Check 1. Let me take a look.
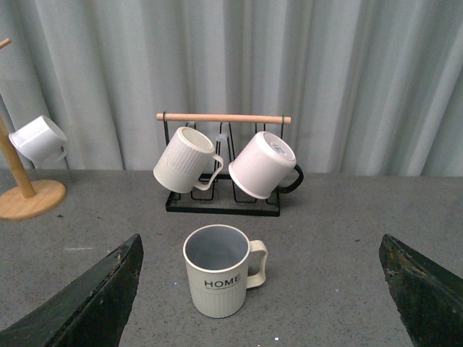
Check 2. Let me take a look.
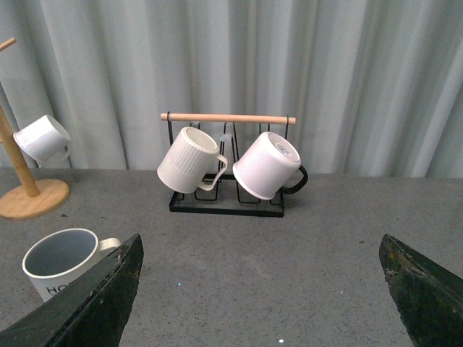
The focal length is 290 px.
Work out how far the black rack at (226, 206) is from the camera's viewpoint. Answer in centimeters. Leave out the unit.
57.8

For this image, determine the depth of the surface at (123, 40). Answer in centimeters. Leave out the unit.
56.9

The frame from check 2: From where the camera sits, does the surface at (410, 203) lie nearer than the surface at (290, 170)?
No

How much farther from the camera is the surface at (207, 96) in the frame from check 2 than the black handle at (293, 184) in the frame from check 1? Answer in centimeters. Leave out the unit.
10.4

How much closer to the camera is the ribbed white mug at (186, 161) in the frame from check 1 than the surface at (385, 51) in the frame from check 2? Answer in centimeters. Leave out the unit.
9.2

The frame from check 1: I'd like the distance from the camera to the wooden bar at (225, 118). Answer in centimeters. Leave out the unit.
53.9

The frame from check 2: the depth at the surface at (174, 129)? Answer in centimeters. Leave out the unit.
58.7

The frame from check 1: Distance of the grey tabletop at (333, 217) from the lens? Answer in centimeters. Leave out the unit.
55.6

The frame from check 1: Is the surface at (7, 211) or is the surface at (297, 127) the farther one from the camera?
surface at (297, 127)

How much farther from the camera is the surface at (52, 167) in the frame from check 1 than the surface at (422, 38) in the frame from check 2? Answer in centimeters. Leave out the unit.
18.2

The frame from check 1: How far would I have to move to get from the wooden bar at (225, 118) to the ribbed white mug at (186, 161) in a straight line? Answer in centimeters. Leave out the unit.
11.5

